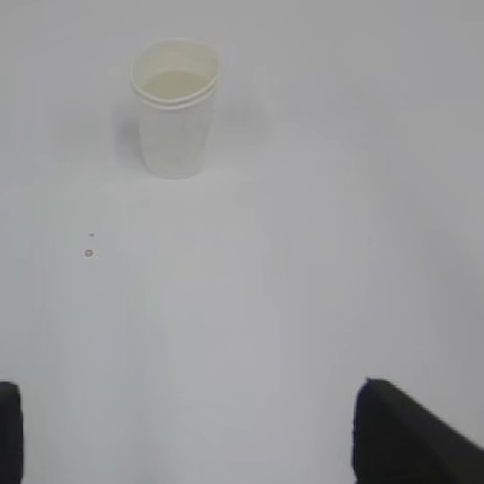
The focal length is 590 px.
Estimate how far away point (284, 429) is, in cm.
36.6
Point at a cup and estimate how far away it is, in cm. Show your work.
Pixel: (175, 71)
Edge pixels: (160, 175), (179, 40)
Apparent size = √((179 - 160)² + (175 - 40)²) = 136 px
Real size ≈ 10.6 cm
Distance from the camera = focal length × real size / apparent size = 590 × 10.6 / 136 = 46.0 cm
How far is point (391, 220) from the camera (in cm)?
46.8
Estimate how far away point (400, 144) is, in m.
0.52
